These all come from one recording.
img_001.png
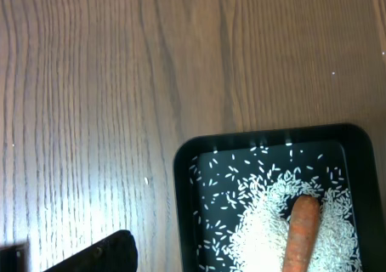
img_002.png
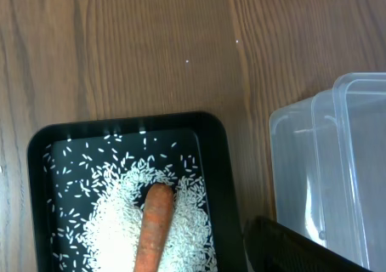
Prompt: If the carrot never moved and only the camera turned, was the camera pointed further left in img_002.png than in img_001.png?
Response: No

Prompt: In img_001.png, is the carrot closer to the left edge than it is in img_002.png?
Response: No

